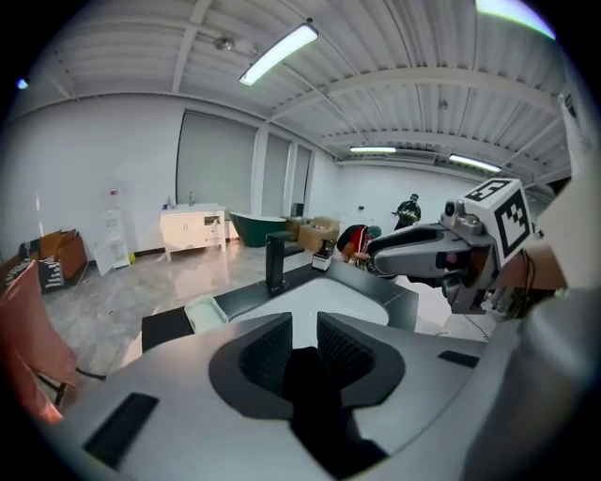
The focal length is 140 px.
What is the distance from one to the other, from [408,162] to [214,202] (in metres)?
4.896

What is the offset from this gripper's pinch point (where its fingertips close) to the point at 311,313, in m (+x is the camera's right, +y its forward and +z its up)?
(0.014, 0.282, -0.154)

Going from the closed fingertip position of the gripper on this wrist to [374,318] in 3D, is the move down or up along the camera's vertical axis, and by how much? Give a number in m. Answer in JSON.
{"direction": "down", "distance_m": 0.182}

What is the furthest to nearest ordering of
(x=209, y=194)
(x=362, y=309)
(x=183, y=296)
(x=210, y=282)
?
(x=209, y=194)
(x=210, y=282)
(x=183, y=296)
(x=362, y=309)

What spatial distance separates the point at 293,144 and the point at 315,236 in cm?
253.8

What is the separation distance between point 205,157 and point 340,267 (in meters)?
2.983

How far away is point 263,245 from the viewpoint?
111.72 inches

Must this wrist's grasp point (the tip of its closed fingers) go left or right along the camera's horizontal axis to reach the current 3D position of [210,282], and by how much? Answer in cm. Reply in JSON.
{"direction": "left", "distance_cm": 115.6}

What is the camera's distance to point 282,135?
297.8cm

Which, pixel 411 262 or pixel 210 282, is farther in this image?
pixel 210 282

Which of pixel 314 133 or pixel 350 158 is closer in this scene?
pixel 314 133

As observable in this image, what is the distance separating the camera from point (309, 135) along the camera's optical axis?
10.553 feet

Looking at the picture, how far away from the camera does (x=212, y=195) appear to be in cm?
243.6

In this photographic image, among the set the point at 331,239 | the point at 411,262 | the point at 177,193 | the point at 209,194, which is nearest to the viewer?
the point at 411,262

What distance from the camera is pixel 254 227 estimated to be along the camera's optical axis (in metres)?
2.514

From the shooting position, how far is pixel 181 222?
1718 mm

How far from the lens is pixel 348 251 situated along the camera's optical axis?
2.254 m

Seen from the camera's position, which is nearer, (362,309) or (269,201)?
(362,309)

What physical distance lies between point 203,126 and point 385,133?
367.4 cm

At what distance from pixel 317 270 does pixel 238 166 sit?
300.6 cm

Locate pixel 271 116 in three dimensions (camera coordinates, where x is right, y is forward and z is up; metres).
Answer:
(-0.657, 2.335, 2.600)

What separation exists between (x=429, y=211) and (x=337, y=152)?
3.384m

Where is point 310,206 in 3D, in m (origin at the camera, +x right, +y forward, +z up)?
(0.208, 4.358, 1.143)

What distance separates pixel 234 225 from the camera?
254.6cm

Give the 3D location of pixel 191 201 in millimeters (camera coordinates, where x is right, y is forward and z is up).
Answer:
(-1928, 2017, 708)

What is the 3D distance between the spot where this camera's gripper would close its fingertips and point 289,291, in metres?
0.372

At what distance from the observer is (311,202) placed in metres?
4.326
